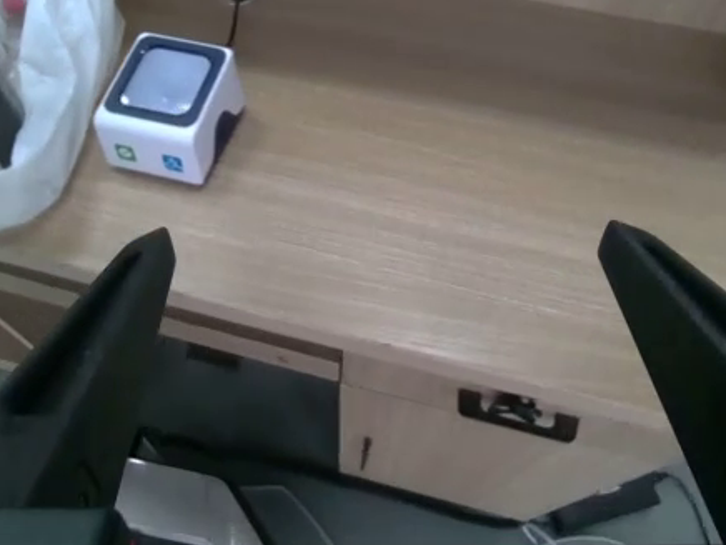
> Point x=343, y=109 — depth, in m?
Roughly 0.551 m from the viewpoint.
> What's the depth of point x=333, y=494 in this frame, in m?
Its depth is about 1.036 m.
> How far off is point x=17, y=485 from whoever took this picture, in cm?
Point x=17, y=485 sits about 6.4 cm away.
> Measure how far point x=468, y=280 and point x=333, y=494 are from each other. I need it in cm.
Roughly 72.7 cm.
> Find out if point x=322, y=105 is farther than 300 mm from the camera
yes
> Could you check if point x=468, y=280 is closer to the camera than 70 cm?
yes
